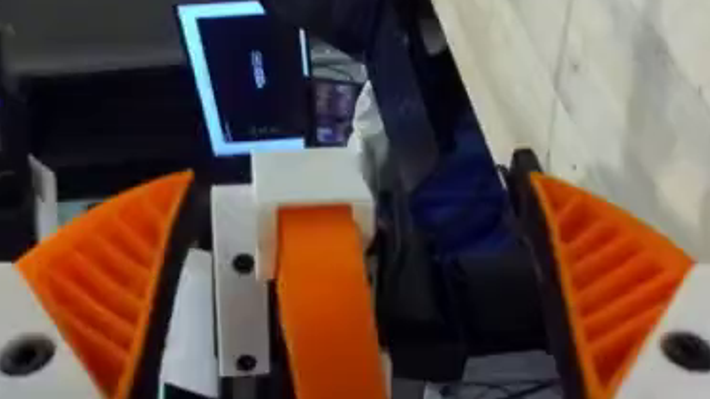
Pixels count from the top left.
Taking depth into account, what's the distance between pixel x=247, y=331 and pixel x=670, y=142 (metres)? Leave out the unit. 0.20
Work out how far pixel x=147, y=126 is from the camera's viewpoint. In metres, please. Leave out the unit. 2.91
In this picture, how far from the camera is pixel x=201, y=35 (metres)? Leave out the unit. 1.78
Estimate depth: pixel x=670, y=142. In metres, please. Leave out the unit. 0.30
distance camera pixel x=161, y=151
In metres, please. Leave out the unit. 2.85
